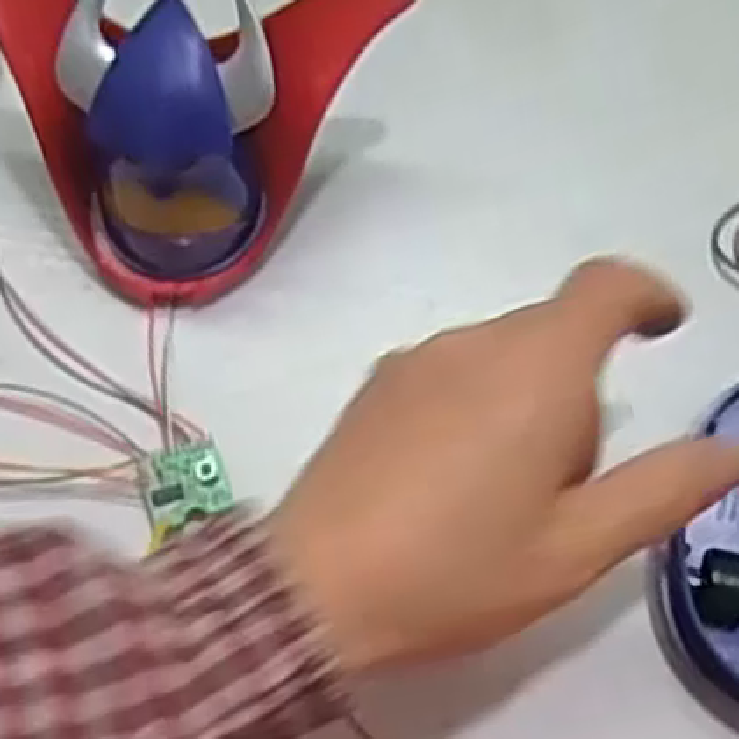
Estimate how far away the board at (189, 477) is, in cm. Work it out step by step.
Endpoints: (143, 495), (225, 470)
Real size ≈ 2.6 cm
Apparent size = √((225 - 143)² + (495 - 470)²) = 86 px
Focal length ≈ 1180 px
Distance = focal length · real size / apparent size = 1180 · 2.6 / 86 = 35.7 cm
